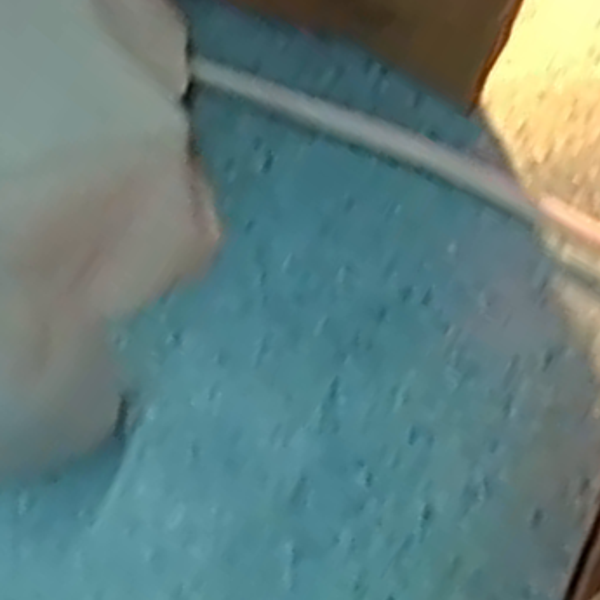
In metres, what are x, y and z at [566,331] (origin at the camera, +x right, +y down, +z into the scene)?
(0.053, 0.006, 0.275)

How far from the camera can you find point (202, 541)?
254 millimetres

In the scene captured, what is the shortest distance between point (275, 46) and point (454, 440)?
94mm

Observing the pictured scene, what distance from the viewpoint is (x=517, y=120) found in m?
0.291

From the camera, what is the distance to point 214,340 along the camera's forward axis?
0.268 metres

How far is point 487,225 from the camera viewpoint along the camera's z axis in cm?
28.2

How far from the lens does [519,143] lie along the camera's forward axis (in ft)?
0.947

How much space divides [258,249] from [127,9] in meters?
0.057

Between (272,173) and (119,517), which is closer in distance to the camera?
(119,517)

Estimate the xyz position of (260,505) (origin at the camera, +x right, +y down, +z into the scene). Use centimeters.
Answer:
(-0.8, 3.8, 25.7)

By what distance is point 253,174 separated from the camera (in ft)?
0.927

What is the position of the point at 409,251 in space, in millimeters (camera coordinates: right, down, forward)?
(22, -10, 278)

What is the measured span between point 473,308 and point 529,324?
0.011 meters

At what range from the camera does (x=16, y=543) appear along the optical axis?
0.828 feet

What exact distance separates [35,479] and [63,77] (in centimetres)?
7.9

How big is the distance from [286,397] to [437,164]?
0.058 metres

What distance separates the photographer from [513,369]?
0.270 meters

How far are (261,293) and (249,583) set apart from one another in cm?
5.7

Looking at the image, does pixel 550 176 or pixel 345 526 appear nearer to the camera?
pixel 345 526

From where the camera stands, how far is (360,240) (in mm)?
278

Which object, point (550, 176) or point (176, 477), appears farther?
point (550, 176)
